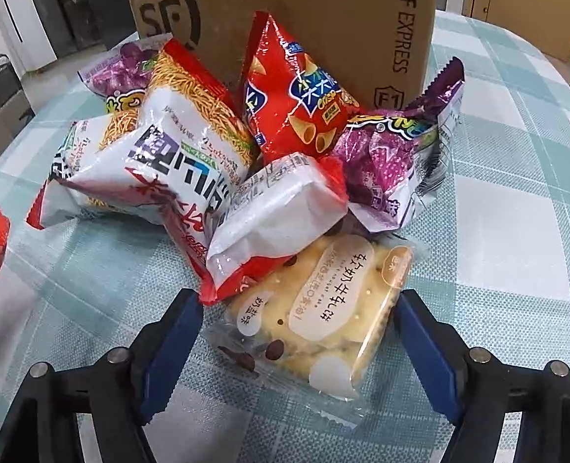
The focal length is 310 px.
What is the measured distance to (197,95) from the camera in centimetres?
12.0

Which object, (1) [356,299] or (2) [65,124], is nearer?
(1) [356,299]

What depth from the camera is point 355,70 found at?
148 mm

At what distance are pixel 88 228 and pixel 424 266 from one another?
191 mm

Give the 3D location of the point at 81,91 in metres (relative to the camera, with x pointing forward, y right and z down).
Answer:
(0.278, -0.251, -0.166)

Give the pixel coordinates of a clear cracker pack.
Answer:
(324, 311)

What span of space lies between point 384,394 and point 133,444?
0.299 ft

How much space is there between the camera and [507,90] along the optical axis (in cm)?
20.8

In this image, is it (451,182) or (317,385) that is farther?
(451,182)

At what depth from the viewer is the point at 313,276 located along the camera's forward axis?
0.371ft

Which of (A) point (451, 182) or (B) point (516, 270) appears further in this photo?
(A) point (451, 182)

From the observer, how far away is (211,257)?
0.323 ft

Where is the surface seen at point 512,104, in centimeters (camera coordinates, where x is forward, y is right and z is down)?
(19.5, 20.2, -11.2)

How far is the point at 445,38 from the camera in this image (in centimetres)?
27.6

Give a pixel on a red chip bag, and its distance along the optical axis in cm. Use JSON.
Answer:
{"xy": [289, 93], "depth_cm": 13.3}

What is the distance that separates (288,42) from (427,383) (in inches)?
6.21

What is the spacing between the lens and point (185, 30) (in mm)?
155

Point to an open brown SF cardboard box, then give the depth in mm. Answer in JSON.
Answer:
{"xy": [299, 9], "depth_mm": 127}

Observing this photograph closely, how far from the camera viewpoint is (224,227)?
10.0 centimetres

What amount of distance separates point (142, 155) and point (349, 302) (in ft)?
0.29
